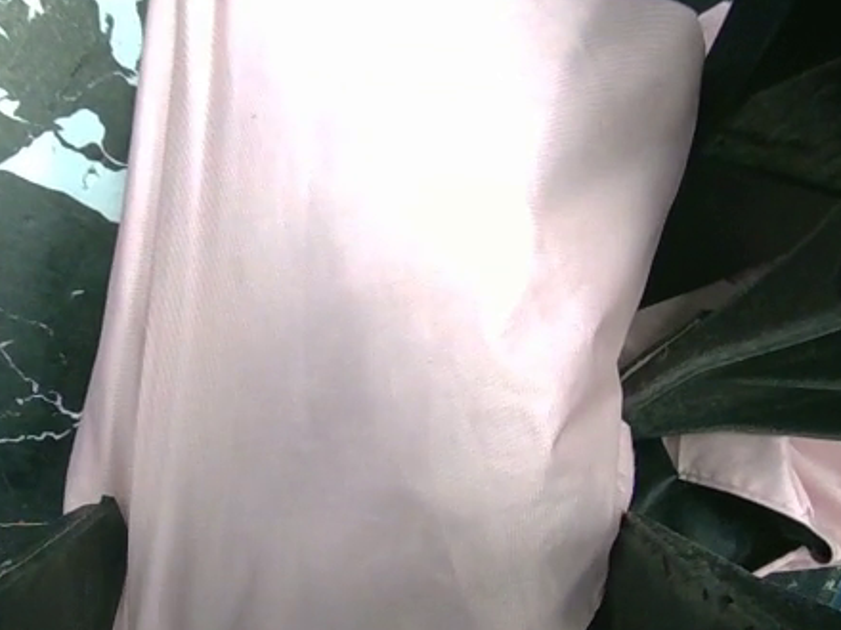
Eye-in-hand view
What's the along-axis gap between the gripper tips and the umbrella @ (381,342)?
0.7 cm

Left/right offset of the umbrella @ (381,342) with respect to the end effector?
right: 0.4 cm

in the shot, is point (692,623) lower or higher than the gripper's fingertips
lower

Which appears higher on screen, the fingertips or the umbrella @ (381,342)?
the umbrella @ (381,342)

